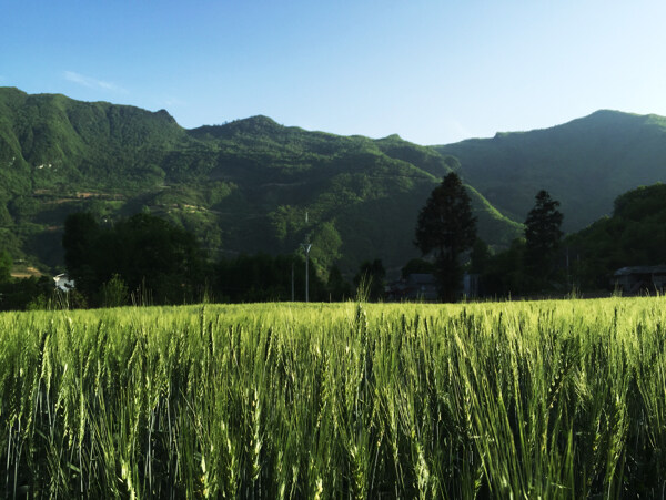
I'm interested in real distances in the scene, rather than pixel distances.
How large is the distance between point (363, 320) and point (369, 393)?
39.2 inches

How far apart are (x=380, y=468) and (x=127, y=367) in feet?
4.48

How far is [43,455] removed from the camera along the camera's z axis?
2.15 metres

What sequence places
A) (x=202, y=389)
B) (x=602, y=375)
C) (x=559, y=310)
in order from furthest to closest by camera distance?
(x=559, y=310)
(x=602, y=375)
(x=202, y=389)

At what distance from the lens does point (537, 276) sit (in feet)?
147

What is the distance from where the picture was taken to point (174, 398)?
2521mm

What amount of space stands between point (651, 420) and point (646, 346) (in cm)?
117

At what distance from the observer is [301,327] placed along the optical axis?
3883mm

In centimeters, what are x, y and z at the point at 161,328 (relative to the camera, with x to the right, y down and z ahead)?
(-141, 65, 376)

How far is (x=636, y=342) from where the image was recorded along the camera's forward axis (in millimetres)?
2389

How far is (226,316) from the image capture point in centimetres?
602

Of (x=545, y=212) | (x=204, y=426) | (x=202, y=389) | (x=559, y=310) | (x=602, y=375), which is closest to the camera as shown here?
(x=204, y=426)

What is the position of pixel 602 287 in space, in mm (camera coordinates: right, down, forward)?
(27166, 3809, 46281)

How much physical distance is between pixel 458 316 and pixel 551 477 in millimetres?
3738

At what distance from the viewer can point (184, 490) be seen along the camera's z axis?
128 cm

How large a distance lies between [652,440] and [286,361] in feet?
5.37

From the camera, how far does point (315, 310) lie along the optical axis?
7.41 meters

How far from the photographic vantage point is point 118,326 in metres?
4.21

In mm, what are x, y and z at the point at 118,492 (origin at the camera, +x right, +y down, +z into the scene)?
(-463, 524, 988)

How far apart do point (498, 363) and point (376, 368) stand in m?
0.62

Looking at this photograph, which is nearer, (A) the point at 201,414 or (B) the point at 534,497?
(B) the point at 534,497

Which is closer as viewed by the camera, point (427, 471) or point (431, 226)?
point (427, 471)

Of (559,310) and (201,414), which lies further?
(559,310)
